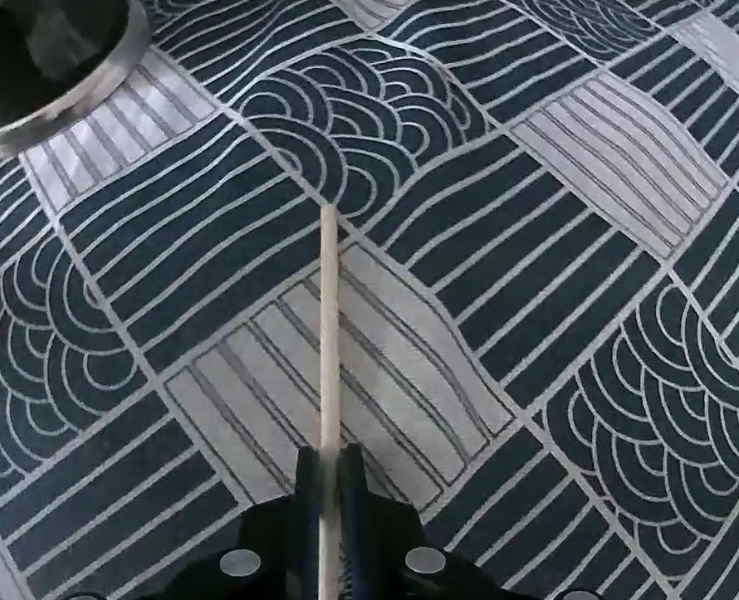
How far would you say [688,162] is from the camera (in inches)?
6.94

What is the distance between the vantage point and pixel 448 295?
0.148m

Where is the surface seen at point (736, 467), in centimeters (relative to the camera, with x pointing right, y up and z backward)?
(12.1, -5.0, -12.7)

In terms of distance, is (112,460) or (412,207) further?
(412,207)

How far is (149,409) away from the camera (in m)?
0.131

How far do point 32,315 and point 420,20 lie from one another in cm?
19.5

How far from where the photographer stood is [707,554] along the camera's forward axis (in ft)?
0.382

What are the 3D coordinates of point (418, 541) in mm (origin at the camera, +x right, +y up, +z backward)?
(10, -44, -87)

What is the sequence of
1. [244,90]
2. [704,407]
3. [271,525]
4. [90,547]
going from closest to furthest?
1. [271,525]
2. [90,547]
3. [704,407]
4. [244,90]

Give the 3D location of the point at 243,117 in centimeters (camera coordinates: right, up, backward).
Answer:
(-4.5, 6.8, -17.5)

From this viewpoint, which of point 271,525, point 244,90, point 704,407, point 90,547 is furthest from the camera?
point 244,90

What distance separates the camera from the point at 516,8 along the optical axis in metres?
0.211

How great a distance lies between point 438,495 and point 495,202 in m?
0.093

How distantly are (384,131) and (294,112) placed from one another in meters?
0.034

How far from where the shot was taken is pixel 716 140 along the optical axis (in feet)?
0.603

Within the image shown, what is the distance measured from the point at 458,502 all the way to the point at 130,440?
9.1 cm

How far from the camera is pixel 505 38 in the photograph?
200 millimetres

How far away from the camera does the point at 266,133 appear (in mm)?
171

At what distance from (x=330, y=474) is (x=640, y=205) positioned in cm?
14.1

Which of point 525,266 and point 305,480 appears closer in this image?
point 305,480

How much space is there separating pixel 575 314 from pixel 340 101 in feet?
0.362

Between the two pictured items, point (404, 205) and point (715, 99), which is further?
point (715, 99)

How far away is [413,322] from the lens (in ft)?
0.473
